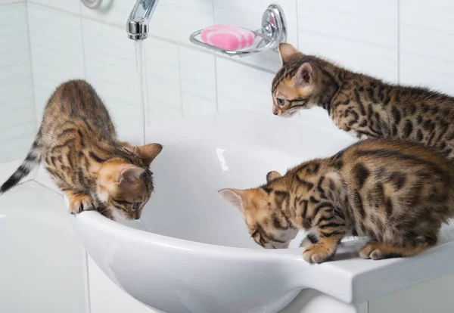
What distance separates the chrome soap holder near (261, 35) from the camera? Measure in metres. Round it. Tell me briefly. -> About 1.8 m from the camera.
